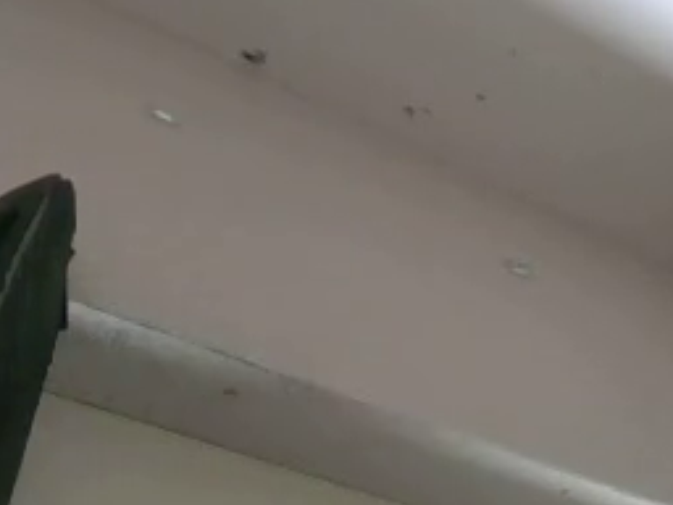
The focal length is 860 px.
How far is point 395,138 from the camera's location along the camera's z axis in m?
0.263

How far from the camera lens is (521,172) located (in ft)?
0.902

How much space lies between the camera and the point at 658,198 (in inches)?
11.15

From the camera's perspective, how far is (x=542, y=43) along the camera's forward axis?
0.842 ft

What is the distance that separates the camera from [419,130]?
26.4 centimetres

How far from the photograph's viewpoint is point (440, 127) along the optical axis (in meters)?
0.265

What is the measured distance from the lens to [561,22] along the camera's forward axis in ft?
0.834

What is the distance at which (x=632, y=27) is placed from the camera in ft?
0.842
